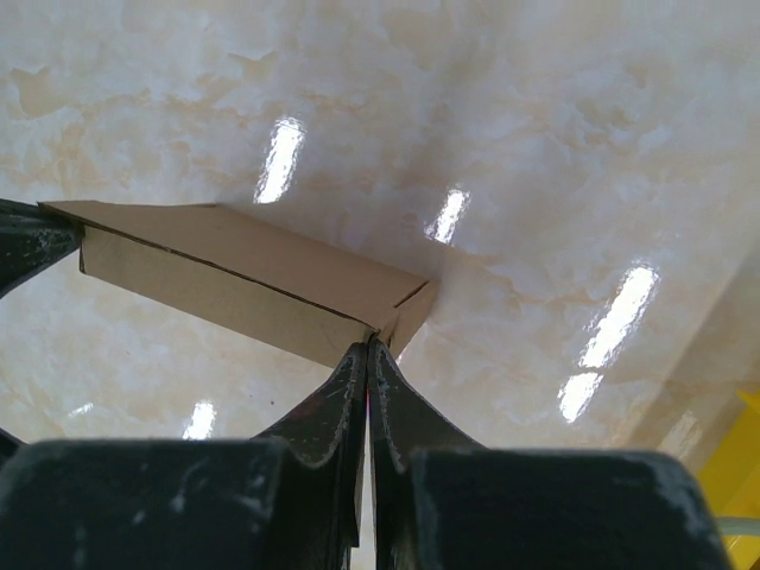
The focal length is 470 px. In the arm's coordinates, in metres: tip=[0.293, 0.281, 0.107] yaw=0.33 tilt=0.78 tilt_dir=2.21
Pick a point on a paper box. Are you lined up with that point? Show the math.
Paper box: pixel (238, 279)
Where the gripper would land if lowered vertically: (397, 326)
Error right in the picture ≈ -0.048 m
Error up in the picture ≈ 0.021 m
Picture right, in the arm's axes = (cos(yaw), sin(yaw)) = (cos(0.33), sin(0.33)) = (0.946, 0.324)
Picture up, in the arm's axes = (-sin(yaw), cos(yaw)) = (-0.324, 0.946)
Move = error right * picture right + error up * picture up = -0.048 * (0.946, 0.324) + 0.021 * (-0.324, 0.946) = (-0.052, 0.004) m
Target = tip + move = (0.293, 0.281) + (-0.052, 0.004) = (0.241, 0.285) m
Length of the move = sqrt((-0.052)^2 + 0.004^2) = 0.052 m
Lined up (within 0.02 m)? 0.052 >= 0.02, so no
